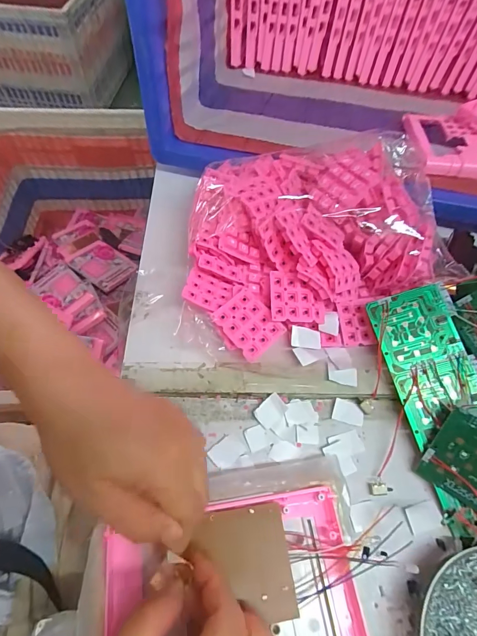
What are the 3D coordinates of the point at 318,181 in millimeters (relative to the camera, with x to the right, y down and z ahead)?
(82, -141, 367)

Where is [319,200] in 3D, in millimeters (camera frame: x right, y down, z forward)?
(83, -121, 363)

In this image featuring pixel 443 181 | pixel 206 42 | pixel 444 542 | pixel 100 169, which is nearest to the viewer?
pixel 444 542

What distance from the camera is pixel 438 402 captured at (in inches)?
12.45

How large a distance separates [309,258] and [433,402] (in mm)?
172

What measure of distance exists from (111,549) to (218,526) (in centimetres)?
7.4

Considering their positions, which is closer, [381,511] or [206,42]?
[381,511]

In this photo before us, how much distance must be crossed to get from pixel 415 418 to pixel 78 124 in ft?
3.709

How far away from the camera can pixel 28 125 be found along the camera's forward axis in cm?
100.1

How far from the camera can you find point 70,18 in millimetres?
1361

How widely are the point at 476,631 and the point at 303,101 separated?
64.0cm

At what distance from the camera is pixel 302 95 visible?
572mm

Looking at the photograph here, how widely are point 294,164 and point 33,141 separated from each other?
1.002 meters

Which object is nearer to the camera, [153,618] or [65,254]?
[153,618]

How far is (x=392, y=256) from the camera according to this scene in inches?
14.03

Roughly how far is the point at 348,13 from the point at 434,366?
0.538 meters

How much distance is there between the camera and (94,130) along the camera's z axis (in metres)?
1.027

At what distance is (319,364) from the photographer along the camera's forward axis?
348mm

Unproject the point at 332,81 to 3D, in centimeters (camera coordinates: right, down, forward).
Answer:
(15.6, -39.1, 58.7)

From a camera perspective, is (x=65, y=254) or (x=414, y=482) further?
(x=65, y=254)

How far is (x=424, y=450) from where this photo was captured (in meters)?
0.306

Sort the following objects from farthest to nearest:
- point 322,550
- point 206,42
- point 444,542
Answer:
point 206,42 → point 444,542 → point 322,550

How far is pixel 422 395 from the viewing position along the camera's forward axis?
321 millimetres
